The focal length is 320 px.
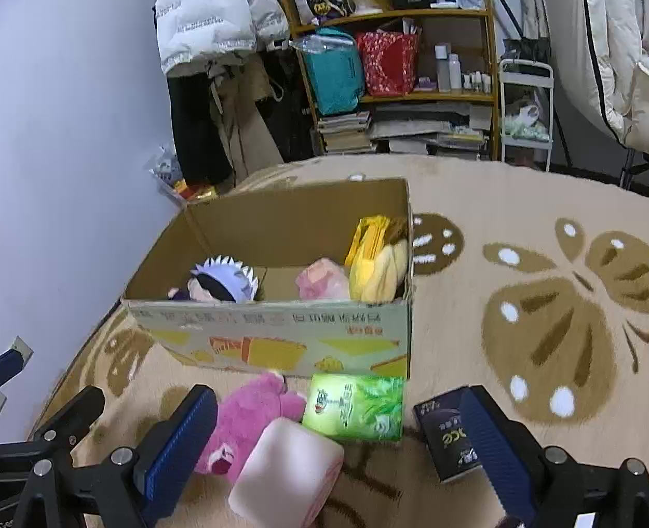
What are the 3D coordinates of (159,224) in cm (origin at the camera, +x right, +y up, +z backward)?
(-70.7, 18.3, -124.6)

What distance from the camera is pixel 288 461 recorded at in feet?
0.559

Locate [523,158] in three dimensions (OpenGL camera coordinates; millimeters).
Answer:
(800, 456, -1082)

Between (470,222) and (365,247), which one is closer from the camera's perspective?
(365,247)

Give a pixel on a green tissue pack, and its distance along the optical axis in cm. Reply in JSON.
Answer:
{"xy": [356, 407], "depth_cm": 21.5}

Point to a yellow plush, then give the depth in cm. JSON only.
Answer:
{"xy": [377, 262], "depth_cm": 23.6}

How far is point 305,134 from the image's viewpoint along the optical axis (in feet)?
4.077

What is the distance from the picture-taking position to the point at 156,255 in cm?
29.3

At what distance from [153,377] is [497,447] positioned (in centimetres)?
34.7

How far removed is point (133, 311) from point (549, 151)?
1.222 meters

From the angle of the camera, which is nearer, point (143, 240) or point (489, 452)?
point (489, 452)

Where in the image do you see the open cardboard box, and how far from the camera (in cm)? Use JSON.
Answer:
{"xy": [268, 340], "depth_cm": 23.4}

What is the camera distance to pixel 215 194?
121.3cm

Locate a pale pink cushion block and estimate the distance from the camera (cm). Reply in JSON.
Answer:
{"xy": [288, 475], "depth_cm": 16.5}

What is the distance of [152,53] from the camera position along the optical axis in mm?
1001

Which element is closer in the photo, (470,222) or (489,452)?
(489,452)

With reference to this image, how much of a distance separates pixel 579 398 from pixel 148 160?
1414mm

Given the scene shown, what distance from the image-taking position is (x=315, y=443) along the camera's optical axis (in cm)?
17.9

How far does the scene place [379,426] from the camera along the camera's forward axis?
20.1 centimetres

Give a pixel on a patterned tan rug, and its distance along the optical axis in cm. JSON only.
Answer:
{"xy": [522, 205], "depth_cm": 39.7}

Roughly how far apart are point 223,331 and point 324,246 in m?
0.154

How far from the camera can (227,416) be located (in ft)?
0.707

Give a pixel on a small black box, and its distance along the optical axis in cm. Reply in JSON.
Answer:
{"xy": [444, 441], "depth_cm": 18.6}
